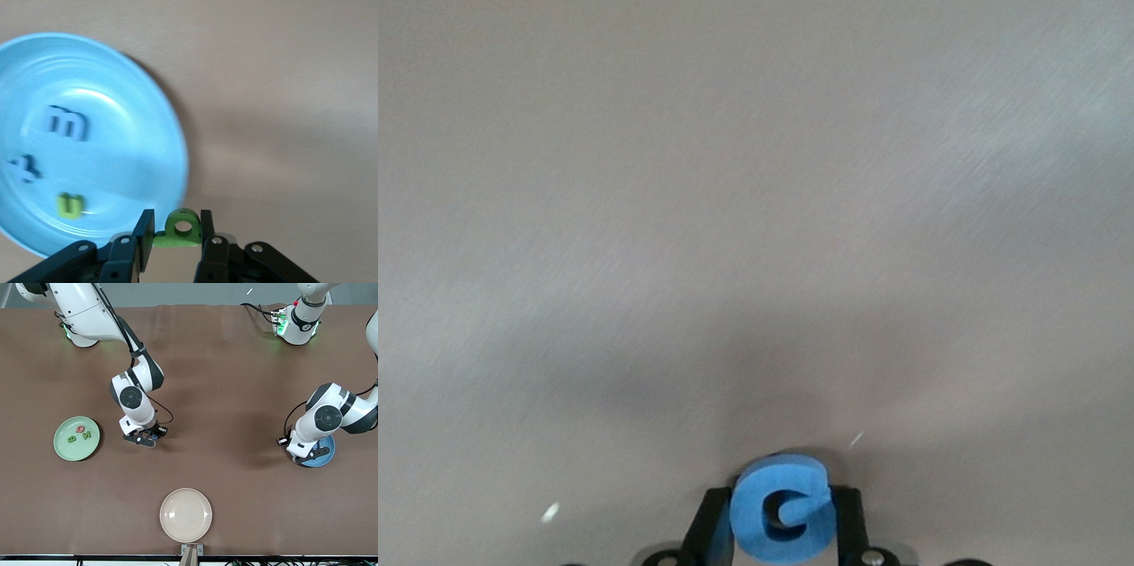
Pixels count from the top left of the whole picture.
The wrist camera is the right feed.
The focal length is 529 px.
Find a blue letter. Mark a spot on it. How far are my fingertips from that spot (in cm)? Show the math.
Where the fingertips would meet: at (782, 516), depth ≈ 16.4 cm
Blue letter: at (781, 509), depth ≈ 15.3 cm
Ahead = object depth - fingertip depth = 15.3 - 16.4 = -1.1 cm
Right of the fingertips ≈ 0.1 cm
Down from the fingertips ≈ -0.6 cm
Distance = √(ahead² + right² + down²) = √((-1.1)² + 0.1² + (-0.6)²) = 1.3 cm
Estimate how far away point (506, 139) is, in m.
0.16
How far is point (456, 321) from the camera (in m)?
0.16
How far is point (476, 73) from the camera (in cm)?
15.4
